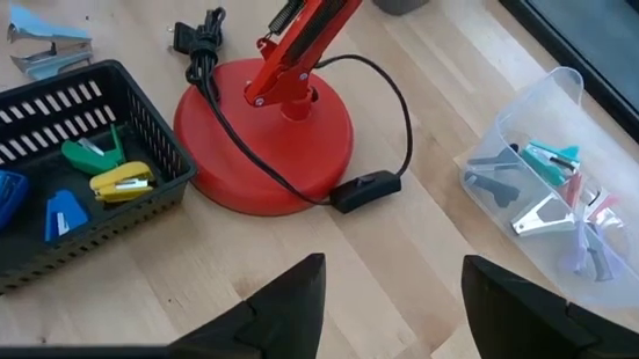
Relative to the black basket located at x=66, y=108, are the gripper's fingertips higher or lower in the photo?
lower
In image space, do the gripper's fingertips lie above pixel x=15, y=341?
yes
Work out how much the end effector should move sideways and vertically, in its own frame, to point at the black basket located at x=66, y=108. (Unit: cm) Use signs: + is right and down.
(-22.2, -2.9)
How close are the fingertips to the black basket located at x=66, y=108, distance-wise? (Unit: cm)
28.5
